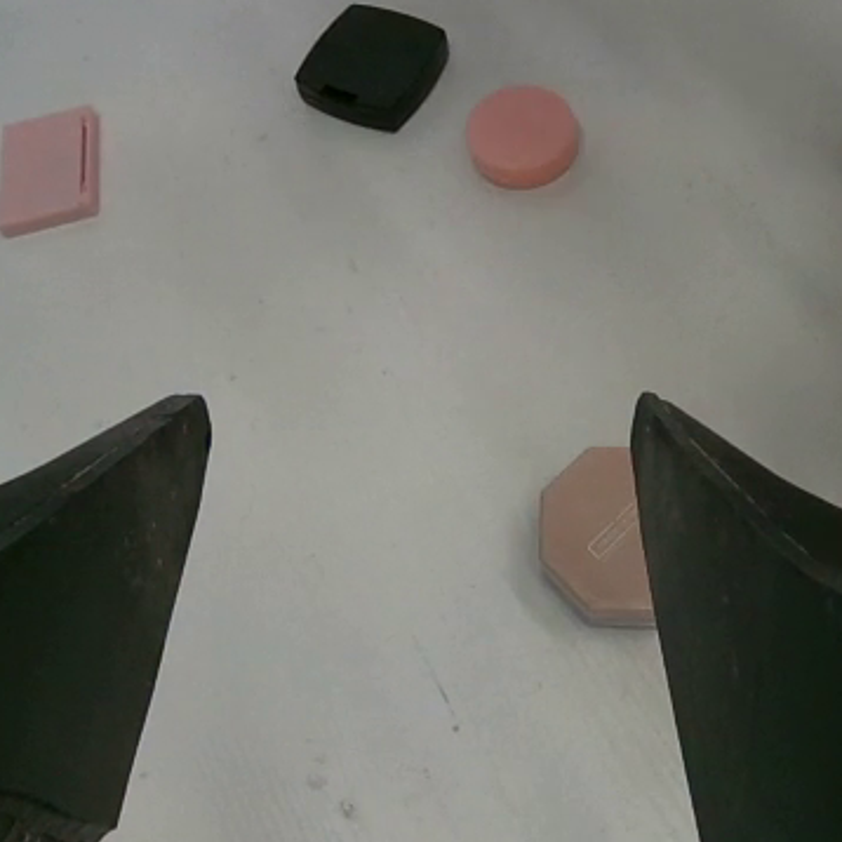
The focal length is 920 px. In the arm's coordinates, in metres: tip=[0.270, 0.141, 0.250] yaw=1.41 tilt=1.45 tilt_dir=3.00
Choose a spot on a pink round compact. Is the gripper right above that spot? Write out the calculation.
Pink round compact: at (520, 128)
Going straight down, the gripper lands at: (511, 690)
Error right in the picture ≈ 0.013 m
Error up in the picture ≈ 0.258 m
Picture right, in the arm's axes = (cos(yaw), sin(yaw)) = (cos(1.41), sin(1.41)) = (0.160, 0.987)
Picture up, in the arm's axes = (-sin(yaw), cos(yaw)) = (-0.987, 0.160)
Move = error right × picture right + error up × picture up = 0.013 × (0.160, 0.987) + 0.258 × (-0.987, 0.160) = (-0.253, 0.054) m
Goal = tip + move = (0.270, 0.141) + (-0.253, 0.054) = (0.017, 0.195) m
Length of the move = √((-0.253)² + 0.054²) = 0.259 m
Lined up (within 0.02 m)? 0.259 ≥ 0.02, so no
